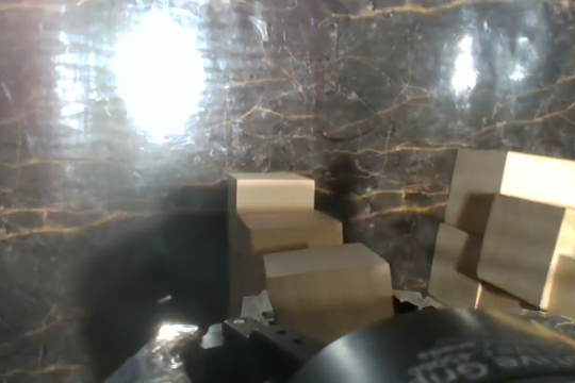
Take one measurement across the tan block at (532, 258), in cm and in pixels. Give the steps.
True size ≈ 5.6 cm
Edges: (525, 300), (543, 203)
Size in the image = √((543 − 525)² + (300 − 203)²) = 99 px
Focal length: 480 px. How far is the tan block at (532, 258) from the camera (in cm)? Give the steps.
Distance = focal length × true size ÷ size in the image = 480 × 5.6 ÷ 99 = 27.2 cm
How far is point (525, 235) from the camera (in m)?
0.282
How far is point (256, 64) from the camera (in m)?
0.335
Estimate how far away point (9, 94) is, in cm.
31.4
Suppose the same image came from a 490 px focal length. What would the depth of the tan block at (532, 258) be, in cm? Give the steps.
Distance = focal length × true size ÷ size in the image = 490 × 5.6 ÷ 99 = 27.7 cm
